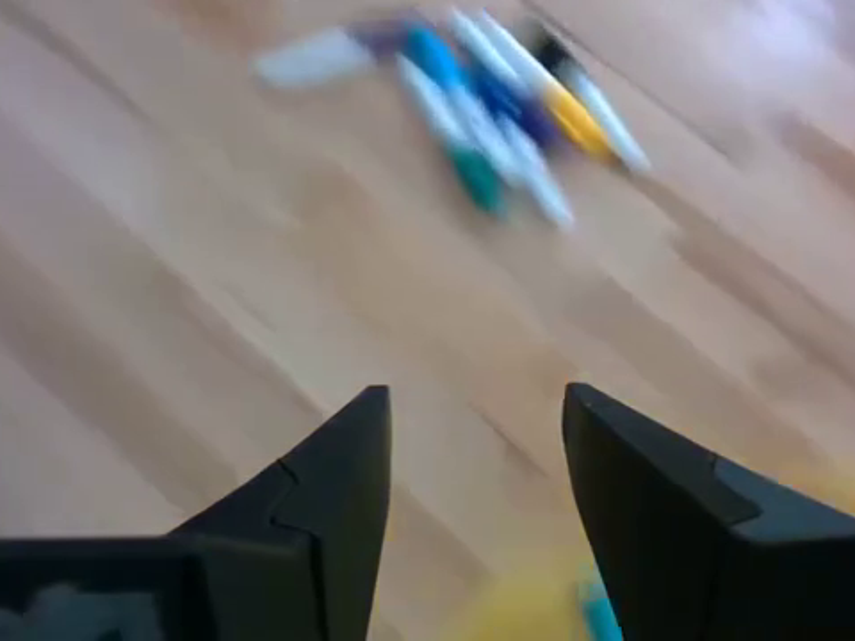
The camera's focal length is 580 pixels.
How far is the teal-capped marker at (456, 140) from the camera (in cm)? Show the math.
Actual span ≈ 9.3 cm
Edges: (405, 55), (499, 213)
Span in the image = sqrt((499 - 405)^2 + (213 - 55)^2) = 184 px
Depth = focal length * actual span / span in the image = 580 * 9.3 / 184 = 29.3 cm
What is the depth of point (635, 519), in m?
0.079
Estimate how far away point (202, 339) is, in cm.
26.5
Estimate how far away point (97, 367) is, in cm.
26.2
